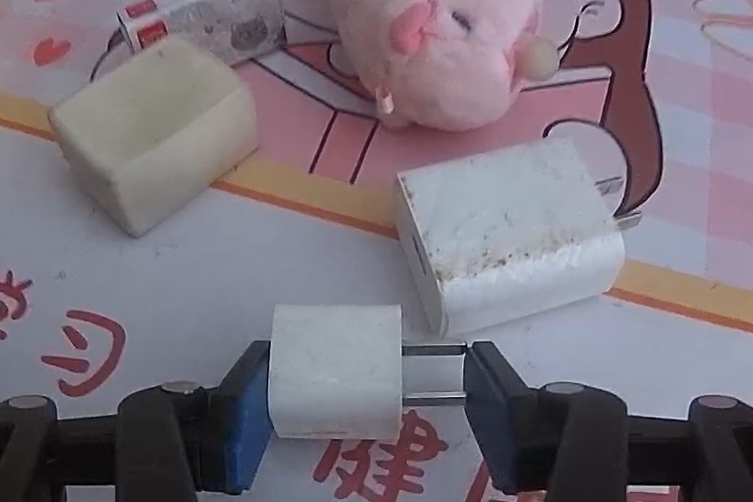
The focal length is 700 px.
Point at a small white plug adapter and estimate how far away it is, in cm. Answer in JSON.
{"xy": [332, 369], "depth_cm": 12.9}
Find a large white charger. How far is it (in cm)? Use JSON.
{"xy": [509, 239], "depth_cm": 16.9}
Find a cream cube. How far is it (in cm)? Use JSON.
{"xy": [154, 150], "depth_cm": 18.7}
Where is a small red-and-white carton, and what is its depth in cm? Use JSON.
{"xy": [204, 18], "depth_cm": 22.5}
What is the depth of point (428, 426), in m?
0.168
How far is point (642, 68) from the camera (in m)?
0.242
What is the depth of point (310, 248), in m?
0.200
